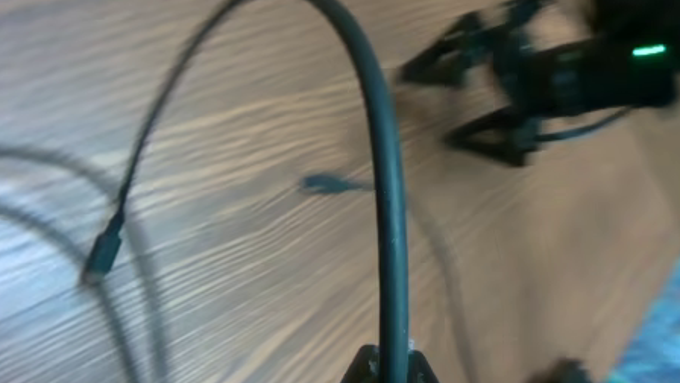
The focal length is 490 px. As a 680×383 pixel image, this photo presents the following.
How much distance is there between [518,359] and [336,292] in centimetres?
21.9

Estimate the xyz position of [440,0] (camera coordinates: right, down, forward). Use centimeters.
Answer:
(11.8, -22.0, 56.3)

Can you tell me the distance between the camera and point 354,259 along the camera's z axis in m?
0.410

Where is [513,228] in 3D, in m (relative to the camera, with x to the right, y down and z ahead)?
(0.192, 0.041, 0.525)

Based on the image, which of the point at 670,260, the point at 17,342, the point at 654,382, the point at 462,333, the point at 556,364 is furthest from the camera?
the point at 654,382

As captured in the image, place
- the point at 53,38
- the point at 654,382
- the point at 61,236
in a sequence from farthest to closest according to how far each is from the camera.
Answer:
the point at 654,382 → the point at 53,38 → the point at 61,236

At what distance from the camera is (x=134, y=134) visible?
1.141ft

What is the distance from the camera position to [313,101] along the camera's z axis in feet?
1.416

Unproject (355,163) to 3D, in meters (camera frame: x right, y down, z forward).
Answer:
(0.015, -0.025, 0.437)

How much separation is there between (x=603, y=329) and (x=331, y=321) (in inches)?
14.91

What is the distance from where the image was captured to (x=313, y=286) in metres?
0.385

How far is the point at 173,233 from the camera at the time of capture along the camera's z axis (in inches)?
13.51

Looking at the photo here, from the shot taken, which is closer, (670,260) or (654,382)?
(670,260)

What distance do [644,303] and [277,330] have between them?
1.751ft

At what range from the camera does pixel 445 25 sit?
0.556 metres

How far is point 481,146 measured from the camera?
0.471m

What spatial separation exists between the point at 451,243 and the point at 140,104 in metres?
0.292

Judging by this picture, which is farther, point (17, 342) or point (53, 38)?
point (53, 38)

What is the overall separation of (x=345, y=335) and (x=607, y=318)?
0.381m

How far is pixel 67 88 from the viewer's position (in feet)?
1.097

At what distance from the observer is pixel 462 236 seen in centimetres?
48.1

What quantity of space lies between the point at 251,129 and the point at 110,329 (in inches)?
6.65

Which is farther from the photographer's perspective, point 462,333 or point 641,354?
point 641,354
